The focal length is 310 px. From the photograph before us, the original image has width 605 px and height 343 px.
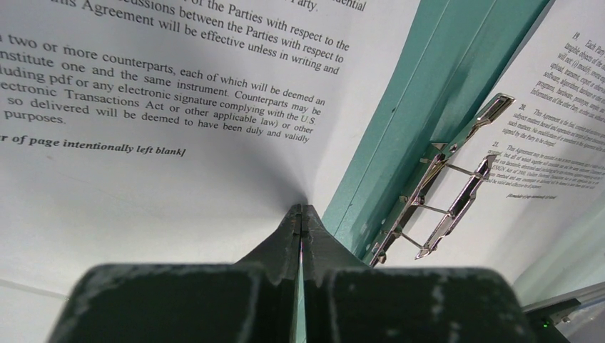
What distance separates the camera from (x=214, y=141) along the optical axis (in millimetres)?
115

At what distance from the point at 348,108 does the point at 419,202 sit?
2.94 inches

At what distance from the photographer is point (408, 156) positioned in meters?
0.15

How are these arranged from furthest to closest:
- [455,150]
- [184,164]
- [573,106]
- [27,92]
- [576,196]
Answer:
[576,196] > [573,106] > [455,150] > [184,164] > [27,92]

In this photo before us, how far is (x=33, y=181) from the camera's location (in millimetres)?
101

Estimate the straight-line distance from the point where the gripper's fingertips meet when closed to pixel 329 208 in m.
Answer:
0.02

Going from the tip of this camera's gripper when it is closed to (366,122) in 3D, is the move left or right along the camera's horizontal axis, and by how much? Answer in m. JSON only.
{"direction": "right", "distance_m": 0.028}

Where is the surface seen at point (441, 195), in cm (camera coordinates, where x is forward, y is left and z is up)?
(17.7, -7.9, -1.4)

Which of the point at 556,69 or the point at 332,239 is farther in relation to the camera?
the point at 556,69

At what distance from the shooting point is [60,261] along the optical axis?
0.405 feet

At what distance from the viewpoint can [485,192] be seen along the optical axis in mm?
196

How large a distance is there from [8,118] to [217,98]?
0.06 metres

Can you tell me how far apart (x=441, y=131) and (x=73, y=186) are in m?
0.16

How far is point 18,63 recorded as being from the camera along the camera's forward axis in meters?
0.08

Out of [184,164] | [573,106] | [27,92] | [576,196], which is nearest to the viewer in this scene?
[27,92]

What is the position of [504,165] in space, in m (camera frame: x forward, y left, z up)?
(0.189, -0.124, 0.004)

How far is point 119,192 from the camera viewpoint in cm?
11.4

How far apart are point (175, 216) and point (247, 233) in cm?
3.5

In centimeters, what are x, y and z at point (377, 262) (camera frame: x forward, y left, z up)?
(19.1, -4.6, -5.7)

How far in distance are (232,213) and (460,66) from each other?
12.0 cm

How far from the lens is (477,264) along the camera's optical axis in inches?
10.04

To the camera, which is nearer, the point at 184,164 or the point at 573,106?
the point at 184,164

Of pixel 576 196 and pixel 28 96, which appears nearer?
pixel 28 96

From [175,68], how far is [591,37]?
7.52 inches

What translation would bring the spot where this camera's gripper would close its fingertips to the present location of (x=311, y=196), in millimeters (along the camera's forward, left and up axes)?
(0, -5, 7)

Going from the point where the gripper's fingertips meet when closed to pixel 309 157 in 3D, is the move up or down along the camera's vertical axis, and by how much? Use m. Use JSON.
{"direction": "up", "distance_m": 0.025}

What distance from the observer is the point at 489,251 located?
0.816ft
